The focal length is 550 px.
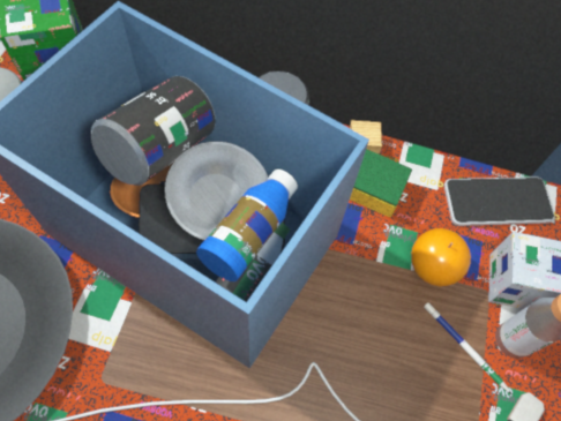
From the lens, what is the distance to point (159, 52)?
0.593 meters

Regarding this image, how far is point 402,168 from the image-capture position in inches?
28.06

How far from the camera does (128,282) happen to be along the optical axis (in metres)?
0.628

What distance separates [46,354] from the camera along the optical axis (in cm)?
60.9

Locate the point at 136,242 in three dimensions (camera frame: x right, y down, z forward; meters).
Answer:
(-0.118, 0.026, 0.456)

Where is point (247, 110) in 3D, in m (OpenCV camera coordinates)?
(-0.035, -0.107, 0.582)

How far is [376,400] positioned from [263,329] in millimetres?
169

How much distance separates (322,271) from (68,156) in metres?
0.327

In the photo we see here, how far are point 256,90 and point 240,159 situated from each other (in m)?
0.085

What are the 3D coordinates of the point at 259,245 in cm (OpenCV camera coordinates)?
(-2.0, 3.3, 52.1)

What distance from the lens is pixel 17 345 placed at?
62.5cm

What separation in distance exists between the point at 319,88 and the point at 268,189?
1.938 feet

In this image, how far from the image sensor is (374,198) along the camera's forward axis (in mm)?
700

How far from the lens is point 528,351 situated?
61.1cm

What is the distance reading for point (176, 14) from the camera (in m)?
1.019

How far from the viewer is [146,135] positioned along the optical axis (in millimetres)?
521
